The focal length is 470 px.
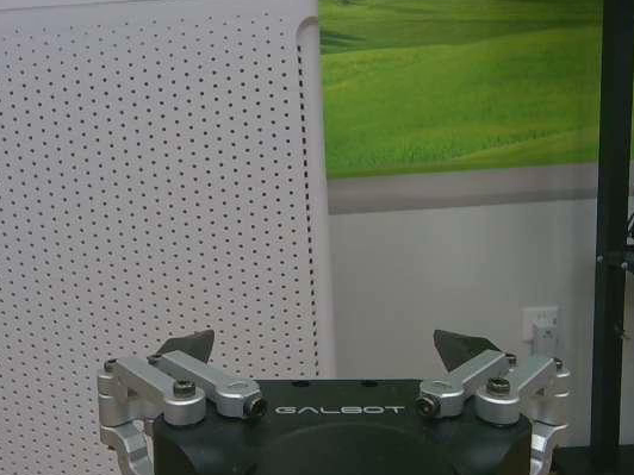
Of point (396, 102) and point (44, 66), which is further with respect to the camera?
point (396, 102)

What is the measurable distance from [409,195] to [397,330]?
33.2 centimetres

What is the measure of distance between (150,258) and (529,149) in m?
0.898

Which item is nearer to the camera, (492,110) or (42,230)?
(42,230)

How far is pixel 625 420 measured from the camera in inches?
47.18

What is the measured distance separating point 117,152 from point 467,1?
86.3cm

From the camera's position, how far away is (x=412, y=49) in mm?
1059

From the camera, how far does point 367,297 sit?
45.29 inches

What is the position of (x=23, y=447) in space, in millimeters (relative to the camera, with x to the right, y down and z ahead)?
(-406, 290, 631)

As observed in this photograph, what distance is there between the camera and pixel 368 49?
1058 millimetres

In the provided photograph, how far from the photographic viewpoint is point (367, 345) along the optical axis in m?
1.170

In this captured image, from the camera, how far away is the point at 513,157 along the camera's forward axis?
1.098 metres

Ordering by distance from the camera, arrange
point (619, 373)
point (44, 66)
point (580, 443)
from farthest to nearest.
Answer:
point (580, 443) > point (619, 373) > point (44, 66)

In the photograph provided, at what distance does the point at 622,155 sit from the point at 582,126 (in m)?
0.158

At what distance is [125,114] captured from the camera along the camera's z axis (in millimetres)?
565

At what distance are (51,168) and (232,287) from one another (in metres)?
0.273

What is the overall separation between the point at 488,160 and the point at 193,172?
76.6 centimetres

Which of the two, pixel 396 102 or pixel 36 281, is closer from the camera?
pixel 36 281

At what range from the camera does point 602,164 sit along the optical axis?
38.66 inches

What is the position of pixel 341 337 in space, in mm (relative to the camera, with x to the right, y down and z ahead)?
(59, 244, 1153)

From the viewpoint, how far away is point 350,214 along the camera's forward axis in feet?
3.667

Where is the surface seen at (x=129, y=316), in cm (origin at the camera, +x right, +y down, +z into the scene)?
(-24.5, 10.3, 60.3)

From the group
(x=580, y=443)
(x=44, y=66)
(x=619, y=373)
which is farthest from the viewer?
(x=580, y=443)
